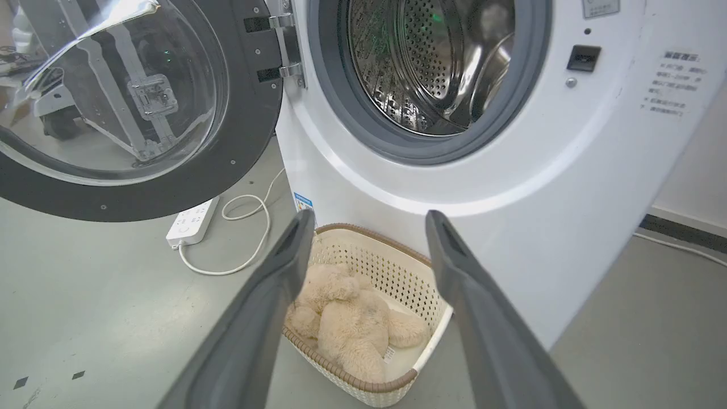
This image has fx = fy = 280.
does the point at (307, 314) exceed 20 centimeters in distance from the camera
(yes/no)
Yes.
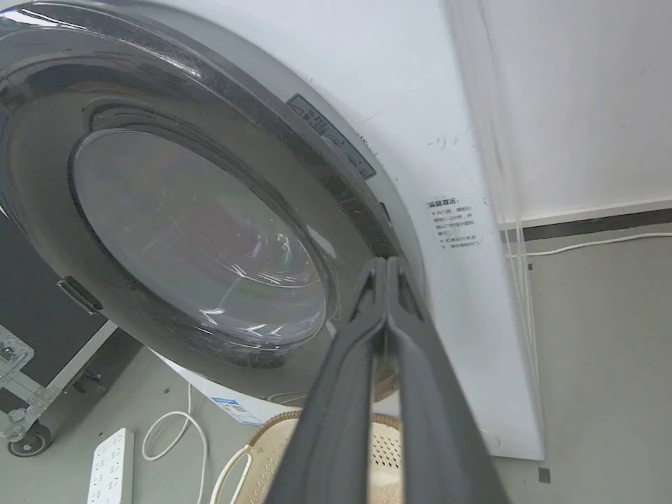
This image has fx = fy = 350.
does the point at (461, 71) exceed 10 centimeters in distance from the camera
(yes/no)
Yes.
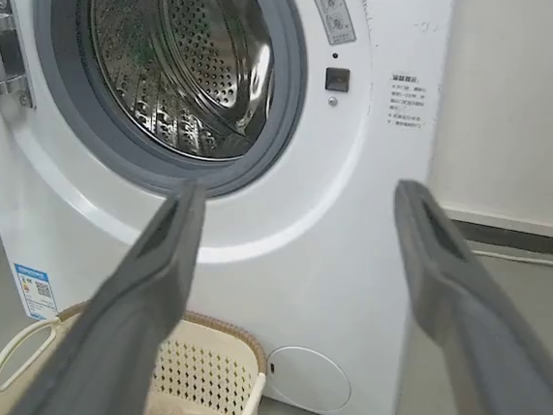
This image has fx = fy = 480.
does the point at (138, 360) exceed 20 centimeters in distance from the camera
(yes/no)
No.
